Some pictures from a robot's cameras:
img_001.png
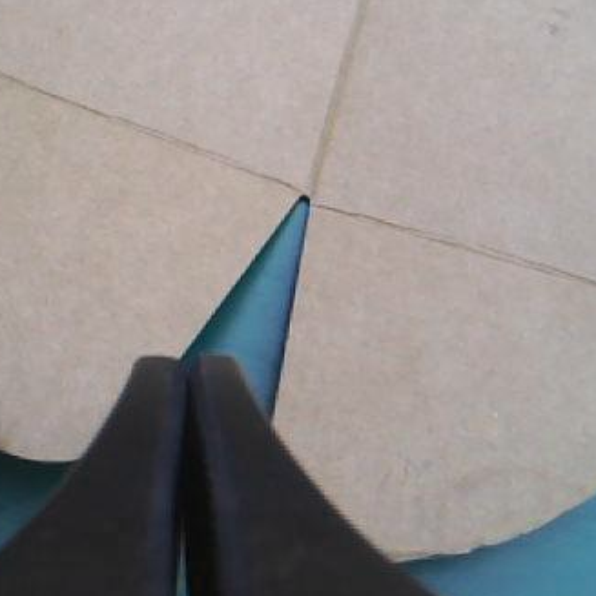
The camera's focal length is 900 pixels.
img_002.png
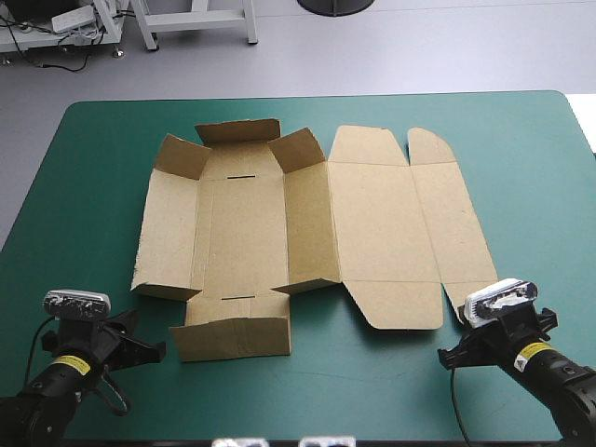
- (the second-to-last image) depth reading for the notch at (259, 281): 23.5 cm
